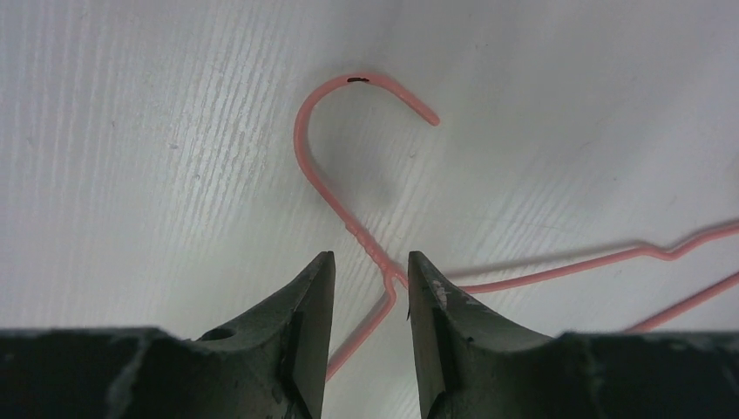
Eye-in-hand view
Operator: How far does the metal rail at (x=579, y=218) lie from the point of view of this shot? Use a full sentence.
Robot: This photo doesn't show any metal rail.
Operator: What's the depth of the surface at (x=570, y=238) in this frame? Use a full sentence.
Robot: Measured from the camera, the surface at (x=570, y=238) is 7.5 inches away.
